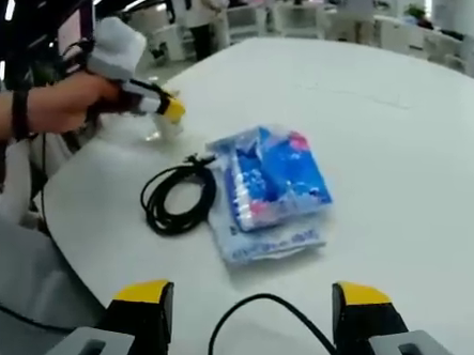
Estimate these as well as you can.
### For a two-finger grasp, how wide is the blue tissue pack near <275, 185>, in metres?
Roughly 0.119 metres.

### depth of the blue tissue pack near <275, 185>
Give it in metres.
Roughly 0.243 metres.

